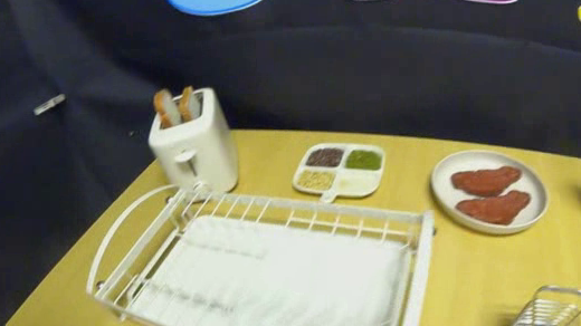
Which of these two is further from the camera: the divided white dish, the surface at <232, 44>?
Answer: The surface at <232, 44>
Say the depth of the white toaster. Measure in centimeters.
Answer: 58.6 centimetres
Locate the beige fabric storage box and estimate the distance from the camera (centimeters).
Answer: Not in this picture
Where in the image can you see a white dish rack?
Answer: <272, 288>
